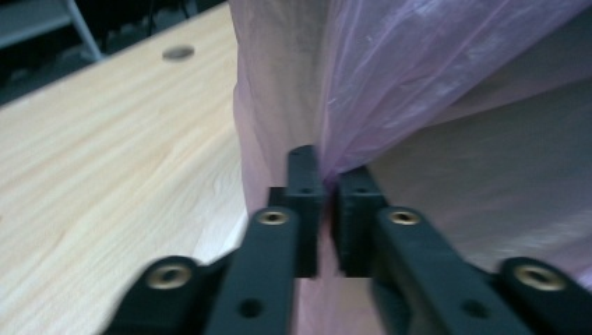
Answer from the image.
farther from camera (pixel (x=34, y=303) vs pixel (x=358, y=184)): pixel (x=34, y=303)
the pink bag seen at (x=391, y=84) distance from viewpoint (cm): 9
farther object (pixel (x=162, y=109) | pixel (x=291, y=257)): pixel (x=162, y=109)
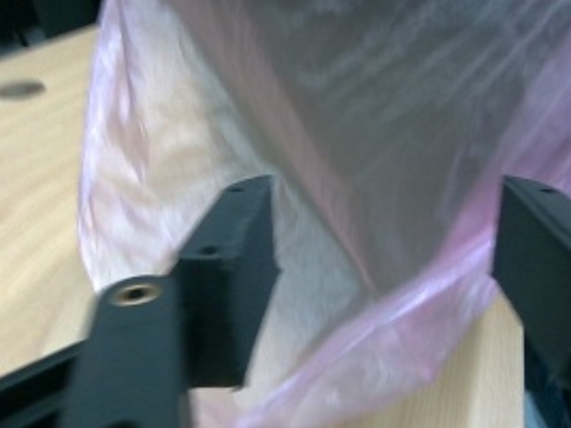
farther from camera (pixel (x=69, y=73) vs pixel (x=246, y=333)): pixel (x=69, y=73)
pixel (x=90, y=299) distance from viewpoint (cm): 29
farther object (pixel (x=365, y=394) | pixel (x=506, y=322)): pixel (x=506, y=322)
